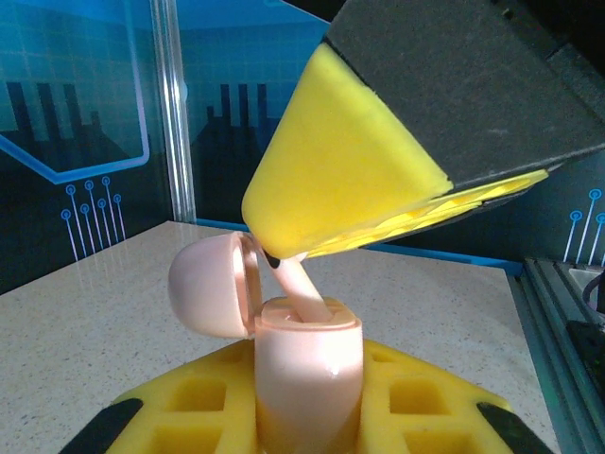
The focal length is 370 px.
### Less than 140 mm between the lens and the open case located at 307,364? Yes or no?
Yes.

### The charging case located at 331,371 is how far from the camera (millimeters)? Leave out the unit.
59

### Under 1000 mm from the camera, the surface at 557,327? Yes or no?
Yes.

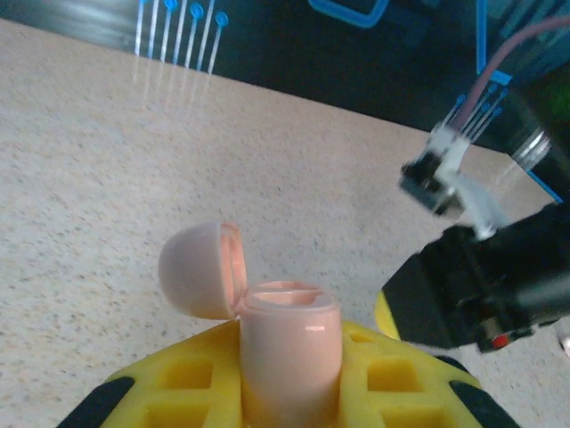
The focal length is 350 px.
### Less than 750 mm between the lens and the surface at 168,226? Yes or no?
Yes.

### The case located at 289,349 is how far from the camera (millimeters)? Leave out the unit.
59

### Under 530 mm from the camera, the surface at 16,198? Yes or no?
Yes.

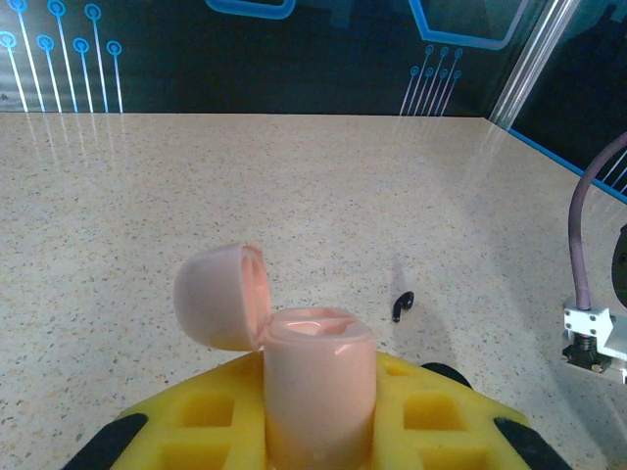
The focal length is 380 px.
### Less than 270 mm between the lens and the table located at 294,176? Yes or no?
No.

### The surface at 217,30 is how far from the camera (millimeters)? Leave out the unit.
526

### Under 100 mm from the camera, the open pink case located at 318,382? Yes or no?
Yes.

